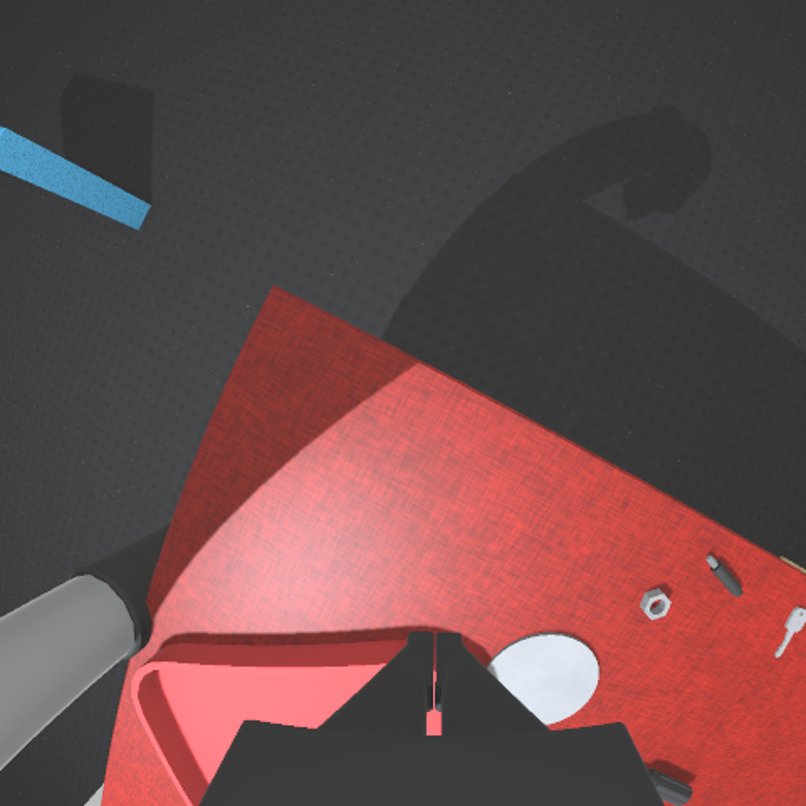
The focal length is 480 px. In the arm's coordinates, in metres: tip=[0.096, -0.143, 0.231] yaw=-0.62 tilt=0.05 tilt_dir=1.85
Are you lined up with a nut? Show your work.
Nut: at (659, 608)
Where the gripper would land: (445, 519)
Error right in the picture ≈ 0.159 m
Error up in the picture ≈ -0.072 m
Picture right, in the arm's axes = (cos(yaw), sin(yaw)) = (cos(-0.62), sin(-0.62)) = (0.814, -0.581)
Picture up, in the arm's axes = (-sin(yaw), cos(yaw)) = (0.581, 0.814)
Move = error right × picture right + error up × picture up = 0.159 × (0.814, -0.581) + (-0.072) × (0.581, 0.814) = (0.088, -0.151) m
New position = tip + move = (0.096, -0.143) + (0.088, -0.151) = (0.184, -0.294) m
Distance to move = √(0.088² + (-0.151)²) = 0.175 m
Lined up (within 0.02 m)? 0.175 ≥ 0.02, so no
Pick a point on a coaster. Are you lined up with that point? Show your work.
Coaster: at (548, 674)
Where the gripper would land: (445, 519)
Error right in the picture ≈ 0.078 m
Error up in the picture ≈ -0.123 m
Picture right, in the arm's axes = (cos(yaw), sin(yaw)) = (cos(-0.62), sin(-0.62)) = (0.814, -0.581)
Picture up, in the arm's axes = (-sin(yaw), cos(yaw)) = (0.581, 0.814)
Move = error right × picture right + error up × picture up = 0.078 × (0.814, -0.581) + (-0.123) × (0.581, 0.814) = (-0.008, -0.145) m
New position = tip + move = (0.096, -0.143) + (-0.008, -0.145) = (0.088, -0.288) m
Distance to move = √((-0.008)² + (-0.145)²) = 0.145 m
Lined up (within 0.02 m)? 0.145 ≥ 0.02, so no
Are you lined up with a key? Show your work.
Key: at (793, 625)
Where the gripper would land: (445, 519)
Error right in the picture ≈ 0.303 m
Error up in the picture ≈ -0.112 m
Picture right, in the arm's axes = (cos(yaw), sin(yaw)) = (cos(-0.62), sin(-0.62)) = (0.814, -0.581)
Picture up, in the arm's axes = (-sin(yaw), cos(yaw)) = (0.581, 0.814)
Move = error right × picture right + error up × picture up = 0.303 × (0.814, -0.581) + (-0.112) × (0.581, 0.814) = (0.182, -0.267) m
New position = tip + move = (0.096, -0.143) + (0.182, -0.267) = (0.278, -0.410) m
Distance to move = √(0.182² + (-0.267)²) = 0.323 m
Lined up (within 0.02 m)? 0.323 ≥ 0.02, so no
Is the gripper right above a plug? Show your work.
Plug: at (724, 576)
Where the gripper would land: (445, 519)
Error right in the picture ≈ 0.209 m
Error up in the picture ≈ -0.050 m
Picture right, in the arm's axes = (cos(yaw), sin(yaw)) = (cos(-0.62), sin(-0.62)) = (0.814, -0.581)
Picture up, in the arm's axes = (-sin(yaw), cos(yaw)) = (0.581, 0.814)
Move = error right × picture right + error up × picture up = 0.209 × (0.814, -0.581) + (-0.050) × (0.581, 0.814) = (0.141, -0.162) m
New position = tip + move = (0.096, -0.143) + (0.141, -0.162) = (0.237, -0.305) m
Distance to move = √(0.141² + (-0.162)²) = 0.215 m
Lined up (within 0.02 m)? 0.215 ≥ 0.02, so no
